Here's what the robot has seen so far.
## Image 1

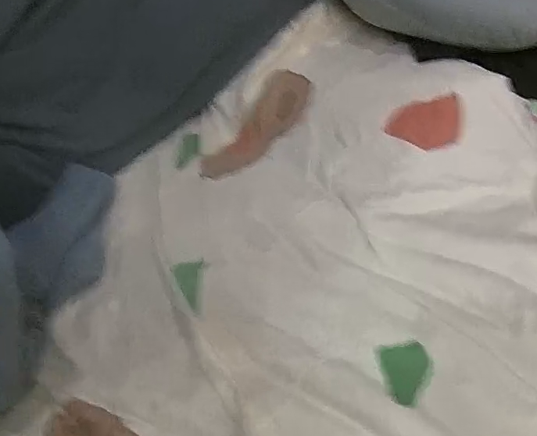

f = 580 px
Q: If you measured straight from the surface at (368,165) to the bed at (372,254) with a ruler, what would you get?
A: about 3.7 in
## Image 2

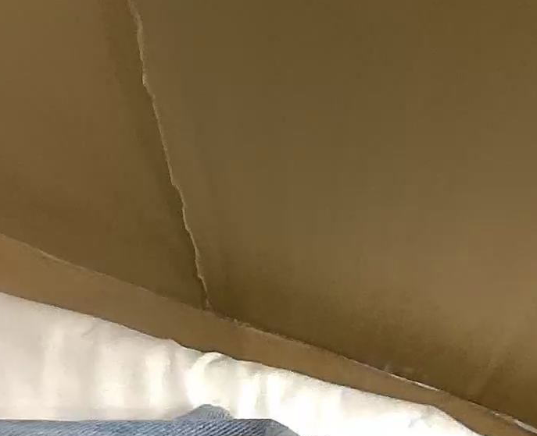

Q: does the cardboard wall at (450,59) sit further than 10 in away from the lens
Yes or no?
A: no
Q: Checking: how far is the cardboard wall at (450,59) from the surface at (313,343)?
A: about 5.3 in
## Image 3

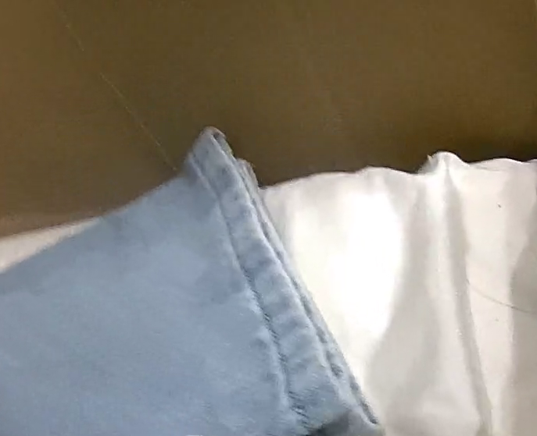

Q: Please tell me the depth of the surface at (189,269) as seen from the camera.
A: about 10.8 in
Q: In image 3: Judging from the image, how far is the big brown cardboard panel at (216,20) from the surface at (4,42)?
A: about 6.4 in
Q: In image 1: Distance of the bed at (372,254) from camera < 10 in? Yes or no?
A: no
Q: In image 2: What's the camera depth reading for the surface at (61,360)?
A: about 7.9 in
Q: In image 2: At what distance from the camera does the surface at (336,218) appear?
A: about 6.5 in
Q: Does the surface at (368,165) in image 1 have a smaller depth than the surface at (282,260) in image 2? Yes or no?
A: no
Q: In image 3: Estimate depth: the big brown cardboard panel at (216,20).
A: about 10.6 in
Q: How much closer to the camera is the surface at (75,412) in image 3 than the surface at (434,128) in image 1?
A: 11.7 in
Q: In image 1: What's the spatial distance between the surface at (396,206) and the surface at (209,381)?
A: about 8.8 in
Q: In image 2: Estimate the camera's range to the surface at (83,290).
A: about 10.1 in
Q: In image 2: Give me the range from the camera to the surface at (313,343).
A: about 8.7 in
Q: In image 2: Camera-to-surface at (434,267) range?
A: about 6.3 in
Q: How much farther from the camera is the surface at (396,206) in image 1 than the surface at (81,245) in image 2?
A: 9.9 in
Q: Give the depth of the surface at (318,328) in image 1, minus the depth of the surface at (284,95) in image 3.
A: 6.3 in
